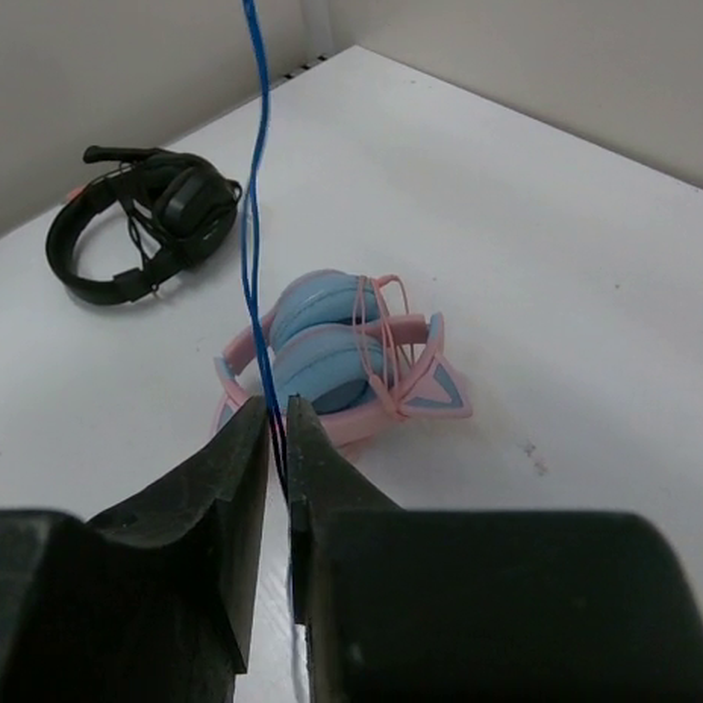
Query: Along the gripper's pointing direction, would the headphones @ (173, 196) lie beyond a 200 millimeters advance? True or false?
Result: True
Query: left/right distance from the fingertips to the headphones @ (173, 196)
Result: The side-to-side move that centers the gripper on the headphones @ (173, 196) is 108 millimeters left.
